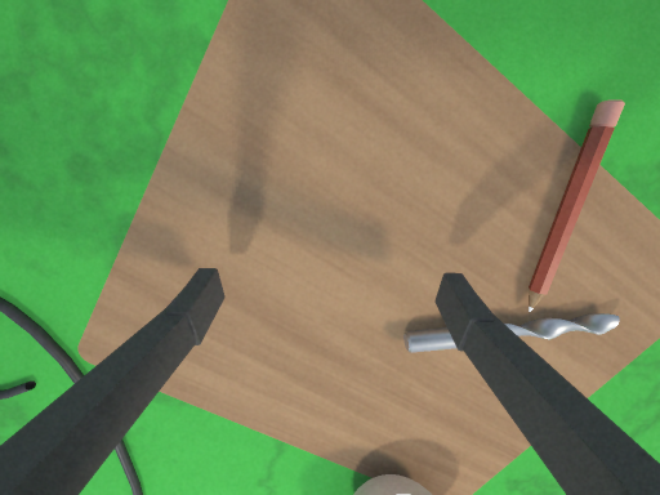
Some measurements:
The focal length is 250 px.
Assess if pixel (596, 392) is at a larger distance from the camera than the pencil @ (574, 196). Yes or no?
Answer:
yes
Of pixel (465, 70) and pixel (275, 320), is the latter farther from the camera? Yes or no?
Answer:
yes
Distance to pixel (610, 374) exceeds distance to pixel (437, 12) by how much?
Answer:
2.6 inches
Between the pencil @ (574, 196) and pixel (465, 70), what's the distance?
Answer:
3.2 inches
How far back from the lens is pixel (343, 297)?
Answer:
5.6 inches
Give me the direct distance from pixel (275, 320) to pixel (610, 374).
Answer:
8.8 inches
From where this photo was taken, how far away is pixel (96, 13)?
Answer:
3.9 inches
